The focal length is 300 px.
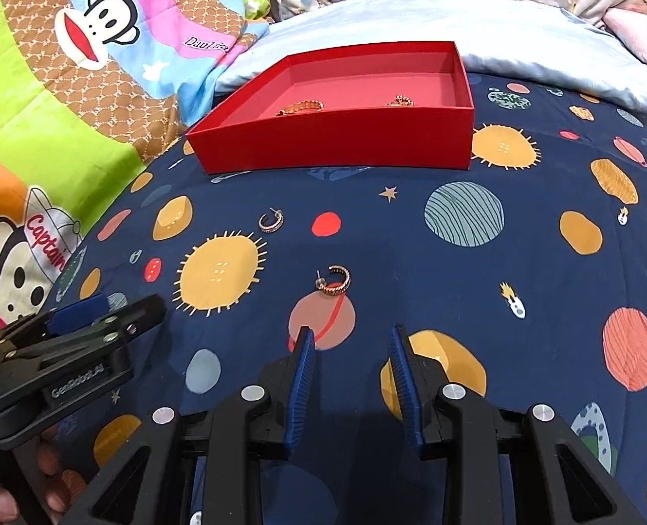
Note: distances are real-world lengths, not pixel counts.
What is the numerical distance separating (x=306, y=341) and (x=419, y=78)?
362 mm

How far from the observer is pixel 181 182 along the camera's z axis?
288 mm

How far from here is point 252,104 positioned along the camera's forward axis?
0.322 meters

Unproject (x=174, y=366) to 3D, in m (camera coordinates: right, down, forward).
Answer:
(-0.088, 0.060, 0.154)

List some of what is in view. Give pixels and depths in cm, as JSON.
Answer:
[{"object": "red tray", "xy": [329, 148], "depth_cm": 21.3}, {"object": "light blue blanket", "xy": [519, 32], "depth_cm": 38.4}]

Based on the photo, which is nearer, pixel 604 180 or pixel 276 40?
pixel 604 180

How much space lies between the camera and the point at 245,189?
24.1 cm

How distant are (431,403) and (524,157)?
210 mm

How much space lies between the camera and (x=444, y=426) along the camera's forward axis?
0.215ft

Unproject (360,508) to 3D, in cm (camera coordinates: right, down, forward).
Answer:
(1.2, 10.0, 9.1)

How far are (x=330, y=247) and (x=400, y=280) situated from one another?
0.158 ft

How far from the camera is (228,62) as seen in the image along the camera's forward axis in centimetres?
47.0

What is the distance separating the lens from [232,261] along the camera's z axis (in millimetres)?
195

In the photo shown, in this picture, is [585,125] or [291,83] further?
[291,83]

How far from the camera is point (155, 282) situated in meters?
0.202

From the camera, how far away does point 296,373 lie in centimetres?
9.1

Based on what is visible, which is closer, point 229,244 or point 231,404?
point 231,404

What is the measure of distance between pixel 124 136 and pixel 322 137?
1.126 ft
